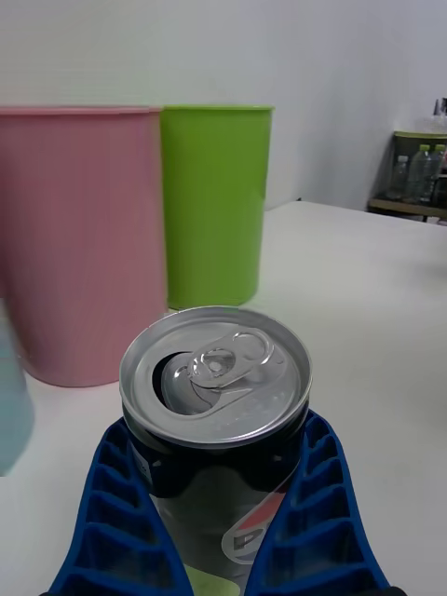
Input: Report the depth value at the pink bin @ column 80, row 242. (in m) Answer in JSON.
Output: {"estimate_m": 0.263}
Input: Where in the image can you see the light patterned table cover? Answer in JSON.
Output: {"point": null}
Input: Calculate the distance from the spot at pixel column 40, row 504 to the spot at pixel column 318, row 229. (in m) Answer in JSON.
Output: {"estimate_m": 0.636}
